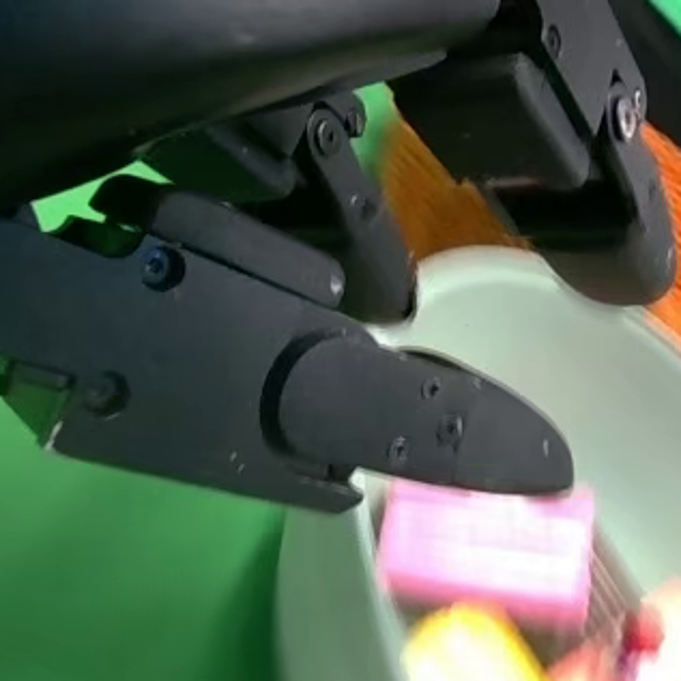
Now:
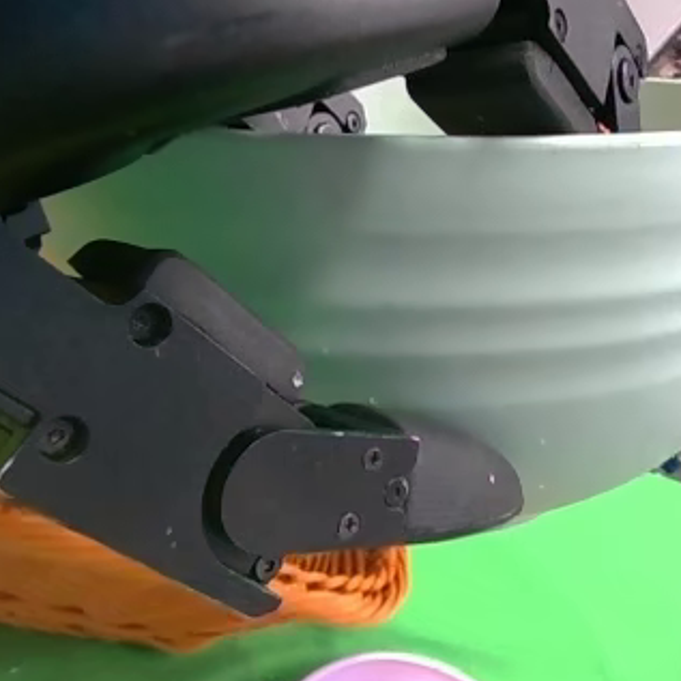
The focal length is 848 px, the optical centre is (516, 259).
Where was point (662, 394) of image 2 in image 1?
out of view
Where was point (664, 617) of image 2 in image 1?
out of view
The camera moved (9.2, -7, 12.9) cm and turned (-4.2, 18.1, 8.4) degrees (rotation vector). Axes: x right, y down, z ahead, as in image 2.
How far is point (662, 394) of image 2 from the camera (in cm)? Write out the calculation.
Match in image 1: out of view, so can't triangulate
Depth ≈ 16.9 cm
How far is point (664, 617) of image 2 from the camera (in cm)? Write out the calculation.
Match in image 1: out of view, so can't triangulate
Depth ≈ 60.0 cm
